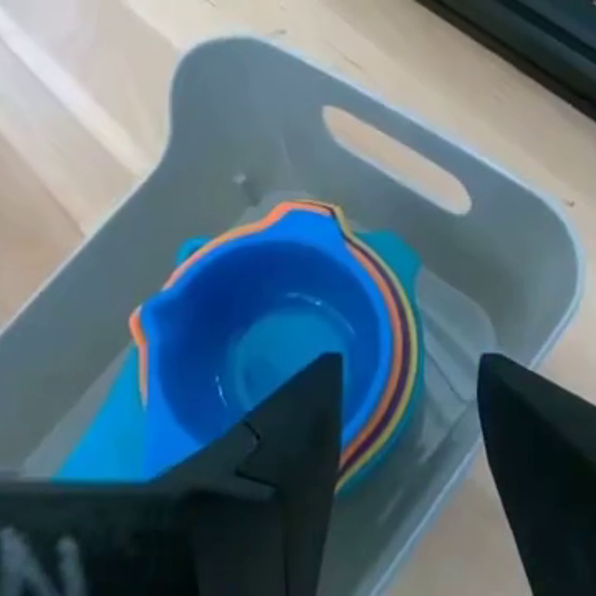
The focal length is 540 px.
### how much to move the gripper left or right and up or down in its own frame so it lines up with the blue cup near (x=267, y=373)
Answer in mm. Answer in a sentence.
The sideways and vertical offset from the gripper's axis to the blue cup near (x=267, y=373) is 38mm to the left and 23mm down.

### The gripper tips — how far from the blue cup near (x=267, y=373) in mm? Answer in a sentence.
The separation between the fingertips and the blue cup near (x=267, y=373) measures 64mm.

